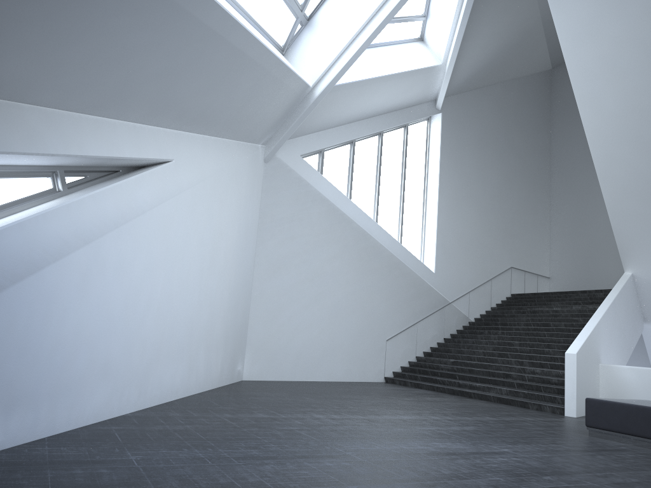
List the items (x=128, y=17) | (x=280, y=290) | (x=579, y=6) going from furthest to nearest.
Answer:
(x=280, y=290) > (x=579, y=6) > (x=128, y=17)

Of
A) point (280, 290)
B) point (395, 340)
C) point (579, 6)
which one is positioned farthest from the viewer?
point (395, 340)

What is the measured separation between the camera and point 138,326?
741 cm

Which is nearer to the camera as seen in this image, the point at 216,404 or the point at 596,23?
the point at 216,404

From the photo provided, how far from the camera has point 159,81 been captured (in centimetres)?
711

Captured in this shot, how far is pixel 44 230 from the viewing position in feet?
17.4

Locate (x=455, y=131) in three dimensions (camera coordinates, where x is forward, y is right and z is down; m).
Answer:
(20.97, 4.84, -4.17)

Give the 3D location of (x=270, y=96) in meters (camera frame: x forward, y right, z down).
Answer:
(11.34, -1.11, -2.97)

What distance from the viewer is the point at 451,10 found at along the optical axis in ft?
48.7

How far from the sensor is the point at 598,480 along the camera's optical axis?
17.9 feet

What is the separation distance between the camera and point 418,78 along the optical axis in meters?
17.3

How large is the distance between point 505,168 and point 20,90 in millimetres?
20910

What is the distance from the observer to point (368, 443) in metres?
6.45

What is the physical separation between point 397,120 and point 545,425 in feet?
38.4

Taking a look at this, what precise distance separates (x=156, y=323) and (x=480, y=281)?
1579 centimetres

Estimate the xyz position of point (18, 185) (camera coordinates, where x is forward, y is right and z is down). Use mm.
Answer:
(5977, -3259, -623)

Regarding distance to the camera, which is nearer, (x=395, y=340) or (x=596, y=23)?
(x=596, y=23)

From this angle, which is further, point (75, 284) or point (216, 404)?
point (216, 404)

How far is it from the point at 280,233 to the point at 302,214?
0.98m

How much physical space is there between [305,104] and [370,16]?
2571 mm

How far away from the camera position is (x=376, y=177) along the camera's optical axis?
61.0ft

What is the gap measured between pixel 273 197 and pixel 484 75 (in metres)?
11.0

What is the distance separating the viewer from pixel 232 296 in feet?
40.3
